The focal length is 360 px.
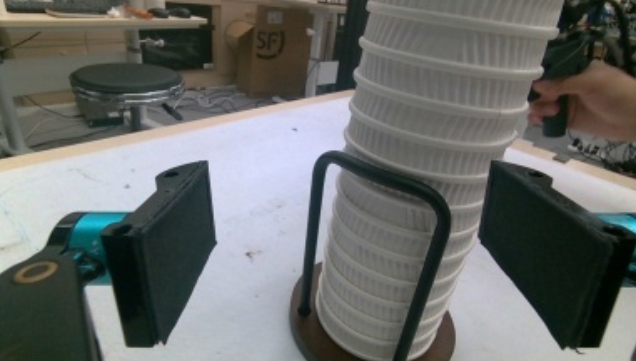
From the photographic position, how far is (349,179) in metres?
0.174

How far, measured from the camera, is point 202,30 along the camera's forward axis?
2.708 meters

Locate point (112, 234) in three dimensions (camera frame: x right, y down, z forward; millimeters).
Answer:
(-37, 10, 66)

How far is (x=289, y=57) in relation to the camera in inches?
107.91

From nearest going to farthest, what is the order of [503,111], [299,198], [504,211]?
[504,211]
[503,111]
[299,198]

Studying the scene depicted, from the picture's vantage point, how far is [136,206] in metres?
0.328

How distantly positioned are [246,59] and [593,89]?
103.28 inches

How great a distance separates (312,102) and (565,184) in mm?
419

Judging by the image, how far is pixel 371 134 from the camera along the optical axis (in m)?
0.157

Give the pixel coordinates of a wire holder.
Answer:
[379,263]

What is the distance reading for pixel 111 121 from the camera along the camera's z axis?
200.9 cm

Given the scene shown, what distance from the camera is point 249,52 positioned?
8.733 ft

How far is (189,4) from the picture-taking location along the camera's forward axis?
8.324 ft

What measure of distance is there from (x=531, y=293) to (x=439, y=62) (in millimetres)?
83

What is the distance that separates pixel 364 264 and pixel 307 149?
1.036 ft

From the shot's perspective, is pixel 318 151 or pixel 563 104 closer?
pixel 563 104

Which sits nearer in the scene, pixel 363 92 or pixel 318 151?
pixel 363 92

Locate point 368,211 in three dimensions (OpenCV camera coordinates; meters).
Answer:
(0.023, 0.014, 0.170)
